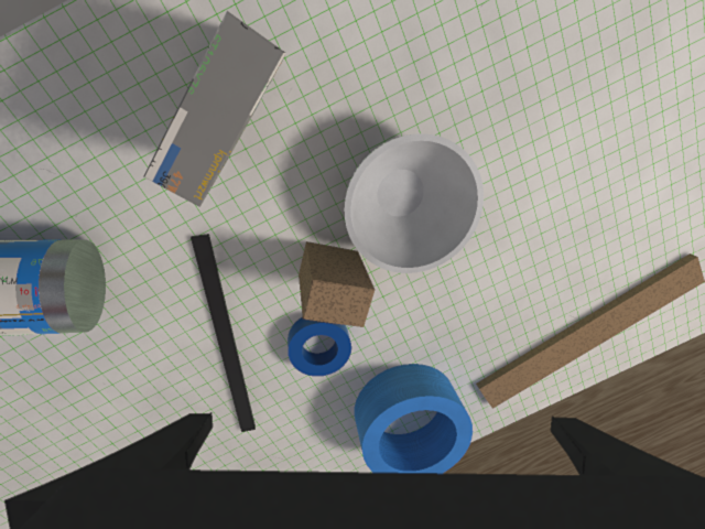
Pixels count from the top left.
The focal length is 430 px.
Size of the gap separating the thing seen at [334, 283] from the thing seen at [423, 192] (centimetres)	0.8
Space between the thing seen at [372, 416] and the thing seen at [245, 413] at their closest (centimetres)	9.9
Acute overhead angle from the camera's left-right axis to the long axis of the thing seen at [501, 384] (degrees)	33
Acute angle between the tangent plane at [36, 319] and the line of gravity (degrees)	76
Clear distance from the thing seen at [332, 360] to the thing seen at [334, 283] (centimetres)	3.2
